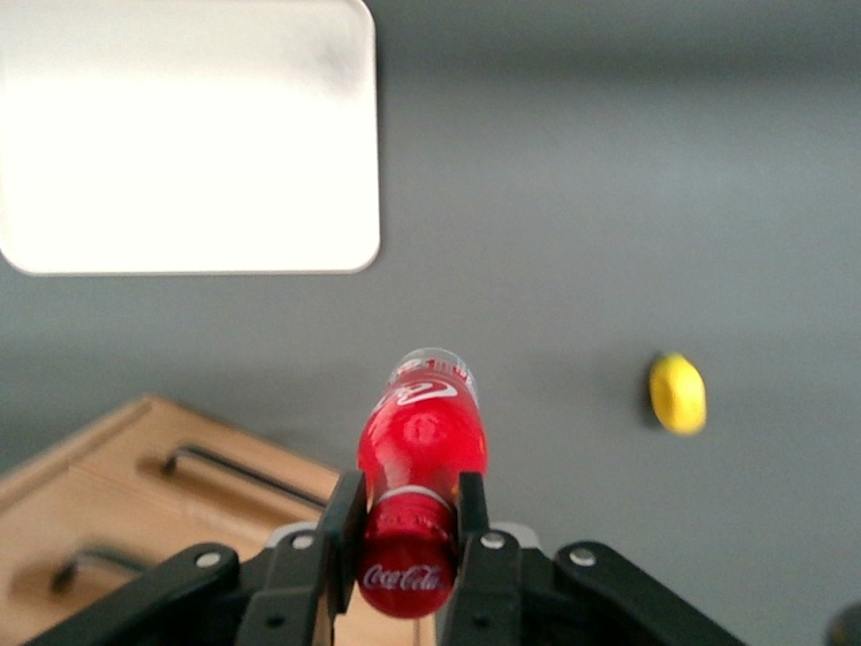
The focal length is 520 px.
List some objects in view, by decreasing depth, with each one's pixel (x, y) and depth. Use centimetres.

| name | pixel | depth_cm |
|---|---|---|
| yellow lemon | [677, 388] | 55.1 |
| white rectangular tray | [137, 136] | 50.7 |
| wooden drawer box | [109, 486] | 41.4 |

